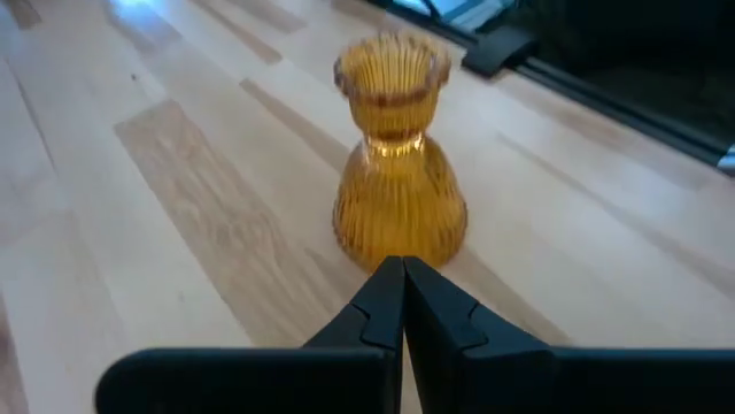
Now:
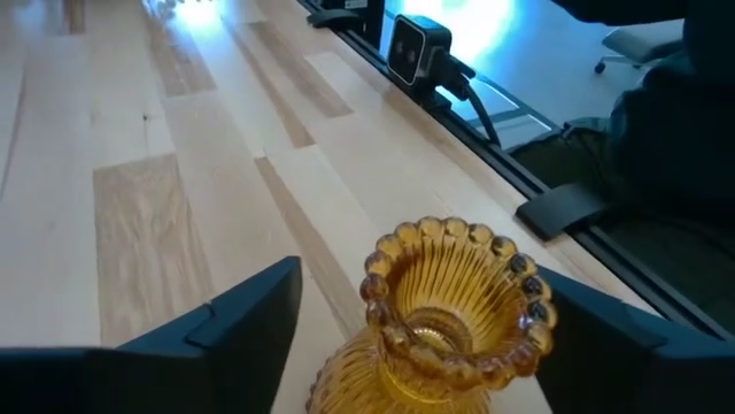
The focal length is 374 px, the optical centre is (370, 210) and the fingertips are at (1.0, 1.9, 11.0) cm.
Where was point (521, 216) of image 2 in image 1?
[466, 65]
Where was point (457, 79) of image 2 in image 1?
out of view
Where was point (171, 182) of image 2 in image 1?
[178, 118]
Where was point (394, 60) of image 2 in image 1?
out of view
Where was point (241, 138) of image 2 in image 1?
[221, 70]
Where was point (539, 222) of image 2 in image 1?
[480, 64]
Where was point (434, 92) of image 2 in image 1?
out of view
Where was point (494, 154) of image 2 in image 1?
[439, 25]
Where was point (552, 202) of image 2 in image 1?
[489, 46]
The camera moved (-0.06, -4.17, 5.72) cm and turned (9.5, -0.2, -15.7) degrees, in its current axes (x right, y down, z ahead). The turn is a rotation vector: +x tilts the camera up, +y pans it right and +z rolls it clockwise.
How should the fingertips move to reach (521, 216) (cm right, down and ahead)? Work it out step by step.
In image 1: (466, 65)
Lens distortion: small
Corrected for the turn = (466, 65) rotated by (-9.5, 0.2, 15.7) degrees = (489, 161)
Parallax in y = 161 − 216 = -55 px
Pixels from centre = 161 − 210 = -49 px
Depth = (focal length × move down − pixels from centre × move ahead) / parallax = (374 × (-4.17) − (-49) × 5.72) / (-55) = (-1559.58 − (-280.28)) / (-55) = -1279.3 / (-55) = 23.3 cm
Right of the camera = (x − centre x) × depth / focal length = (521 − 370) × 23.3 / 374 = 9.4 cm
Down from the camera = (y − centre y) × depth / focal length = (216 − 210) × 23.3 / 374 = 0.4 cm
Offset = (right, down, depth) − fingertips = (9.4, 0.4, 23.3) − (1.0, 1.9, 11.0) = (8.4, -1.5, 12.3) cm
Would the fingertips close on that exact spot? no
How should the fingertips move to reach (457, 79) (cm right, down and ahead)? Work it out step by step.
In image 1: out of view, so can't triangulate
Depth by eye ≈ 29.0 cm
Right of the camera = (x − centre x) × depth / focal length = (457 − 370) × 29.0 / 374 = 6.7 cm
Down from the camera = (y − centre y) × depth / focal length = (79 − 210) × 29.0 / 374 = -10.2 cm
Offset = (right, down, depth) − fingertips = (6.7, -10.2, 29.0) − (1.0, 1.9, 11.0) = (5.7, -12.1, 18.0) cm
Would the fingertips close on that exact spot? no
